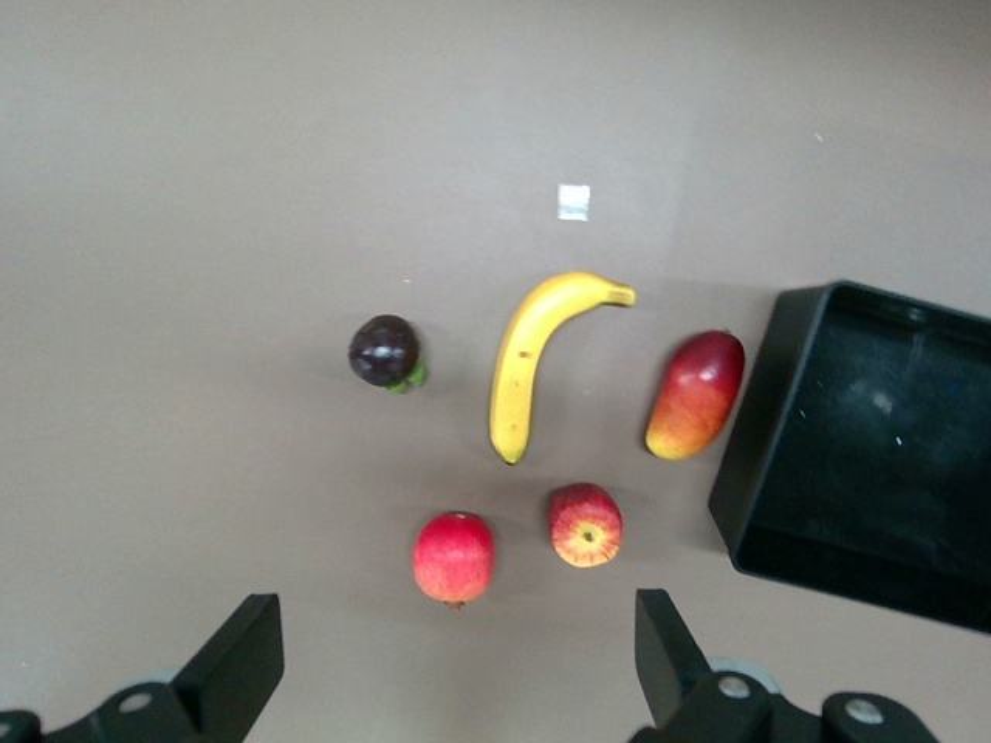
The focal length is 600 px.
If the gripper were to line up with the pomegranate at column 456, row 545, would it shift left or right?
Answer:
left
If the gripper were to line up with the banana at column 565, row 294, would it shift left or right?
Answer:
right
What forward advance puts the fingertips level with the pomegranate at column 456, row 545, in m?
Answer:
0.349 m
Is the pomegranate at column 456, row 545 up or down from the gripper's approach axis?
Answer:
down
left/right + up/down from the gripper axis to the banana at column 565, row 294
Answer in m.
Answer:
0.065 m right, 0.102 m up
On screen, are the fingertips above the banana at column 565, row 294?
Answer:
no
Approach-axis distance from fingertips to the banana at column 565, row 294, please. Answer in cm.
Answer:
35.1 cm
